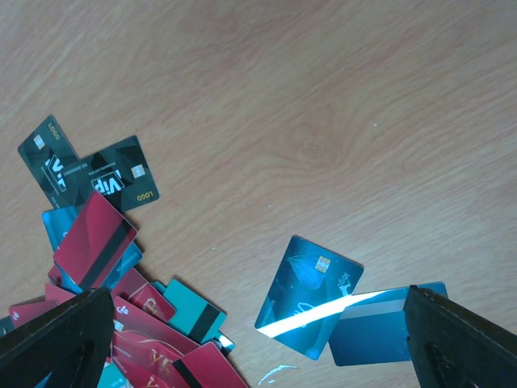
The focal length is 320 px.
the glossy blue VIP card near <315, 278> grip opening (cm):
5.2
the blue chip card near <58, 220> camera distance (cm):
28.4
